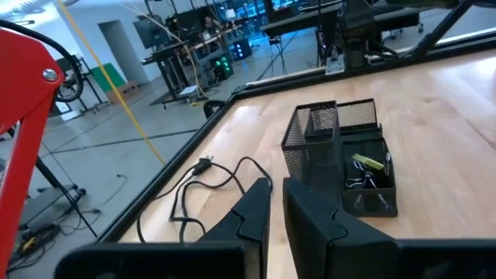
From the fingertips, how far forward (along the gripper axis) is the yellow-green block @ (x=369, y=162)?
About 168mm
Would a move to the left bring the gripper in line with the yellow-green block @ (x=369, y=162)? (Y/N)
N
